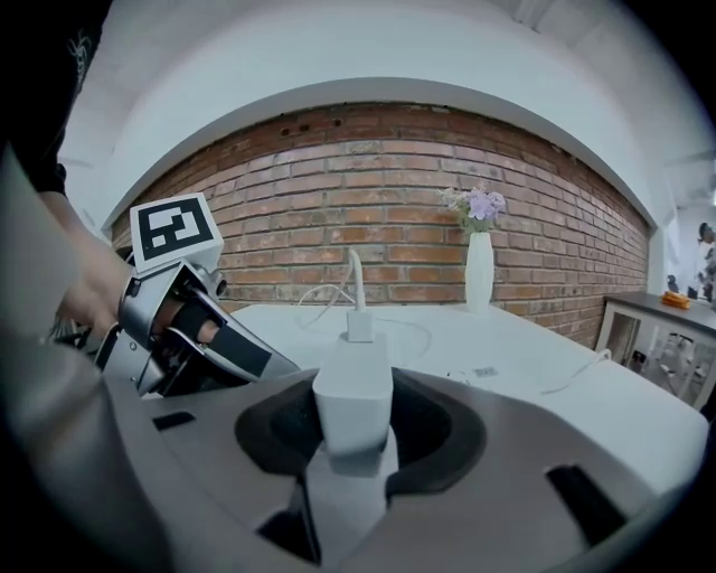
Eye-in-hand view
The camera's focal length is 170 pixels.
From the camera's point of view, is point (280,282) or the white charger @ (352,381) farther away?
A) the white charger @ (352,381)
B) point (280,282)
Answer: B
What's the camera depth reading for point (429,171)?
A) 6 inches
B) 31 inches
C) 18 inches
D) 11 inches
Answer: C
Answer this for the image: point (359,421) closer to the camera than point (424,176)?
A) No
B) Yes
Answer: B
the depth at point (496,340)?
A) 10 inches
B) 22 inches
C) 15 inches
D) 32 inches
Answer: A
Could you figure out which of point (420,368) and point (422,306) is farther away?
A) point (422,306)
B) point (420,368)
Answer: A
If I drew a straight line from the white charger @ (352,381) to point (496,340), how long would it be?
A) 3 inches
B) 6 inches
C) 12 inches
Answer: C
